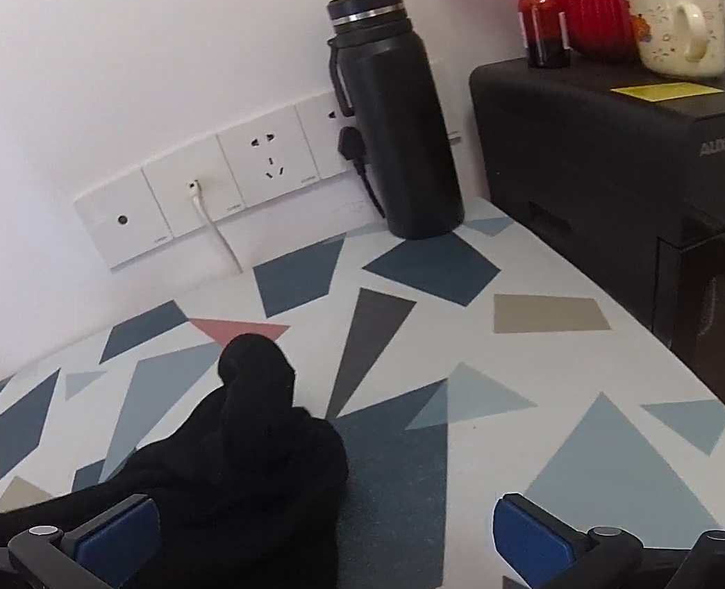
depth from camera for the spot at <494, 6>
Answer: Roughly 51.3 centimeters
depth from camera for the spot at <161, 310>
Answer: Roughly 55.5 centimeters
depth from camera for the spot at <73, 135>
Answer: Roughly 47.0 centimeters
